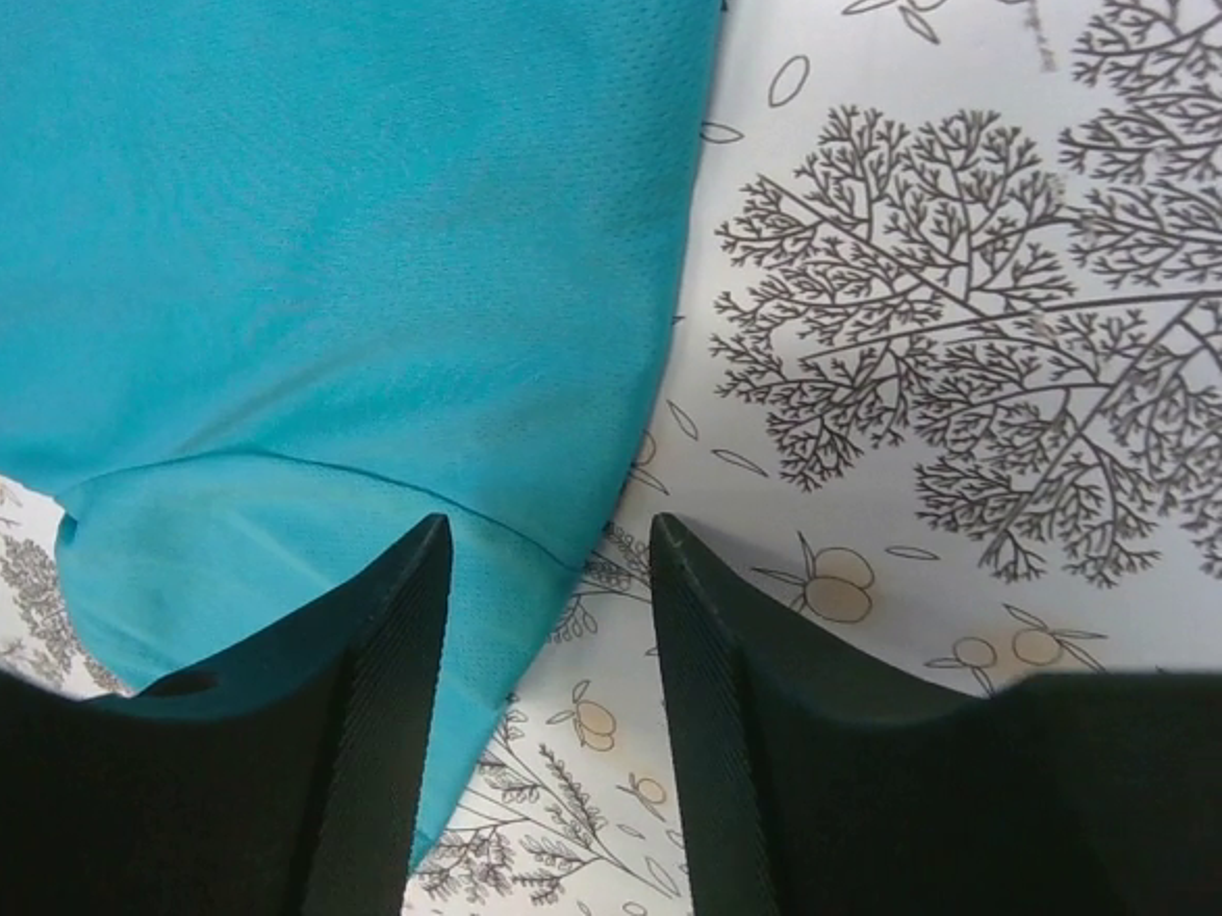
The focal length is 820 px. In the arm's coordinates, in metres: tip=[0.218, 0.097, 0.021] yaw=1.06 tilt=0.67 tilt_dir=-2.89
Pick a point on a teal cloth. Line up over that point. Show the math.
Teal cloth: pixel (290, 217)
Going straight down, the gripper lands at: (568, 512)
Gap right in the picture ≈ -0.061 m
Gap up in the picture ≈ 0.050 m
Picture right, in the arm's axes = (cos(yaw), sin(yaw)) = (cos(1.06), sin(1.06)) = (0.489, 0.872)
Picture up, in the arm's axes = (-sin(yaw), cos(yaw)) = (-0.872, 0.489)
Move = gap right × picture right + gap up × picture up = -0.061 × (0.489, 0.872) + 0.050 × (-0.872, 0.489) = (-0.073, -0.029) m
Goal = tip + move = (0.218, 0.097) + (-0.073, -0.029) = (0.145, 0.068) m
Distance to move = √((-0.073)² + (-0.029)²) = 0.079 m
Lined up before moving (within 0.02 m)? 0.079 ≥ 0.02, so no
